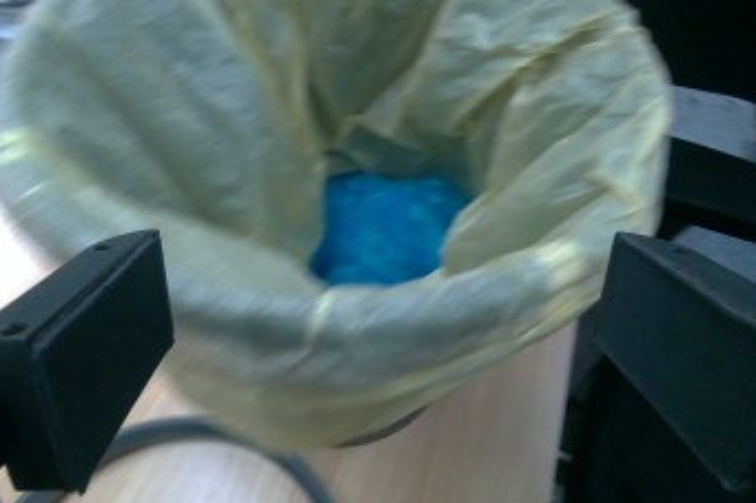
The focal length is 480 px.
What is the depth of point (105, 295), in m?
0.075
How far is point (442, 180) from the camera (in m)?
0.328
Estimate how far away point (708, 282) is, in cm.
7.4
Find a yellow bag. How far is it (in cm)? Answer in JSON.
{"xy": [185, 109], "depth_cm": 24.0}
